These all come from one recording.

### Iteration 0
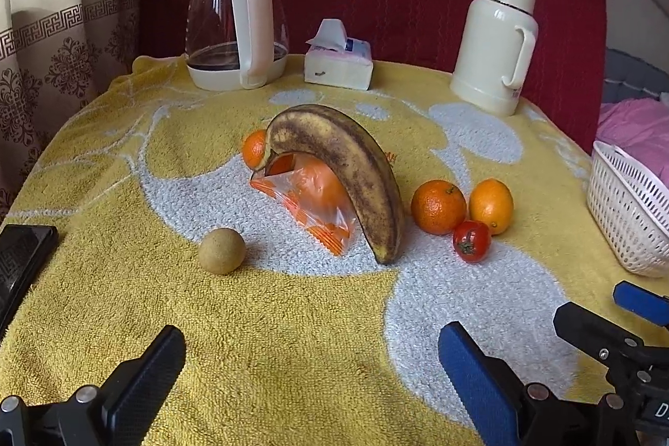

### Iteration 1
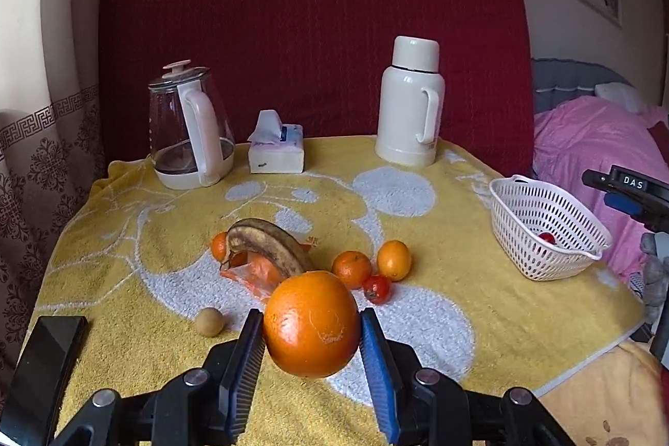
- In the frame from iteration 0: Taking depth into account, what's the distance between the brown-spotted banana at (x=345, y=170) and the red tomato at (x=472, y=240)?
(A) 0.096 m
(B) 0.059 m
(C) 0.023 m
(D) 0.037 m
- A
